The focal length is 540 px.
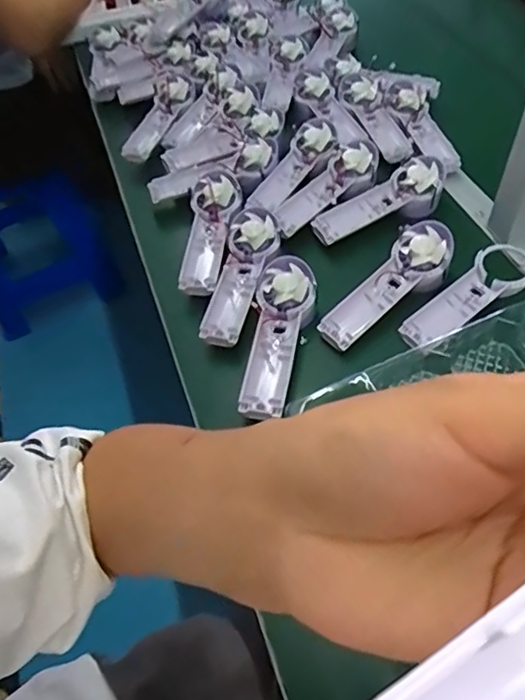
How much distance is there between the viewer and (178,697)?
0.483m

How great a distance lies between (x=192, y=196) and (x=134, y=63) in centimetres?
35.1

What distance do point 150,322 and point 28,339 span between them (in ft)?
1.112

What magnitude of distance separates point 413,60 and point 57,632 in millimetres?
1290

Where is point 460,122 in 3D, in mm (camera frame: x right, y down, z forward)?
(447, -515, 1171)

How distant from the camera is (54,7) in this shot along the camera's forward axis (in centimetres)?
109.3

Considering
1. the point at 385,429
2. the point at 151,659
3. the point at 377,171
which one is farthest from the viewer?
the point at 377,171

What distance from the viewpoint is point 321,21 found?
0.881 meters

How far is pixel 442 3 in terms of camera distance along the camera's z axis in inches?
44.22

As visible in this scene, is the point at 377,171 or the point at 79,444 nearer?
the point at 79,444

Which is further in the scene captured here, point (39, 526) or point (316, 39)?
point (316, 39)

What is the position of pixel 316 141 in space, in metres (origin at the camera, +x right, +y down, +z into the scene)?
(0.073, -0.279, 0.699)

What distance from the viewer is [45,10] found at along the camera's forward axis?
110.0 cm

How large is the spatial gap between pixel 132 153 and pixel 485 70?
82.5 cm

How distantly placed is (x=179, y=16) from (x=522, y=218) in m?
0.668

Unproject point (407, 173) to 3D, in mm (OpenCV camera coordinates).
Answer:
(177, -217, 643)

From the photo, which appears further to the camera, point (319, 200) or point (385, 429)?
point (319, 200)

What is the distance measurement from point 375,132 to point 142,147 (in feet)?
1.077

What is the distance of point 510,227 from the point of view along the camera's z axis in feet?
1.928

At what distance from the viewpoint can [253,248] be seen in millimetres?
608

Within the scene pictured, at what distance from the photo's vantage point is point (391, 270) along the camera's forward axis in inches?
22.91

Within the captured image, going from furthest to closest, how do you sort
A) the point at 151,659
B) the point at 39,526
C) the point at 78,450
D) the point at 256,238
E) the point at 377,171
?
the point at 377,171
the point at 256,238
the point at 151,659
the point at 78,450
the point at 39,526

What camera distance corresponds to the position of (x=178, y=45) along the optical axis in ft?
2.813
